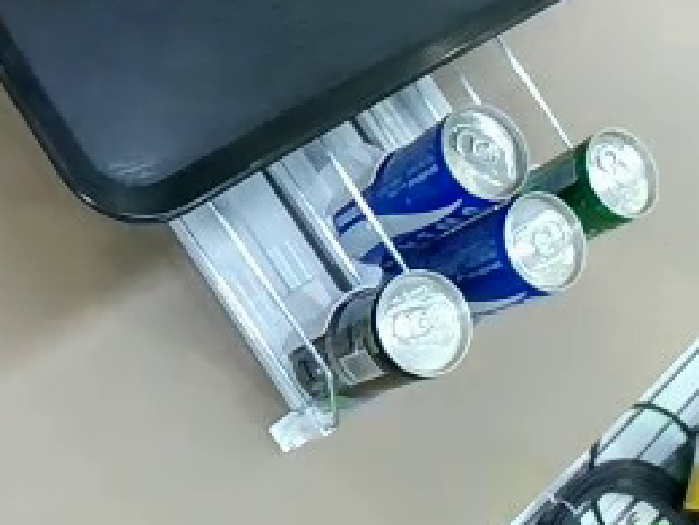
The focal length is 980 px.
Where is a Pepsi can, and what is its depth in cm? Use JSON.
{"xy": [520, 251], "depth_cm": 47.0}
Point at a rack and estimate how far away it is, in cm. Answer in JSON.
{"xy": [262, 243], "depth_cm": 57.2}
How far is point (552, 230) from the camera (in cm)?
48.0
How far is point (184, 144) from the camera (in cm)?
42.8
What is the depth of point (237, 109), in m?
0.441
